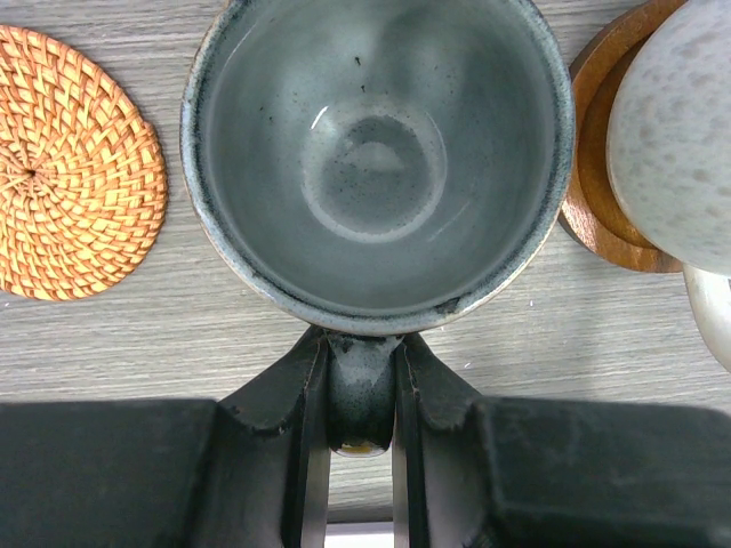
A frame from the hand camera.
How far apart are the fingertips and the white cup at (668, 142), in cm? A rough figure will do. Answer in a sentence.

I'd put it at 11cm.

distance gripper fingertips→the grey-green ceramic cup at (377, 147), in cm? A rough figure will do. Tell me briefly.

approx 6cm

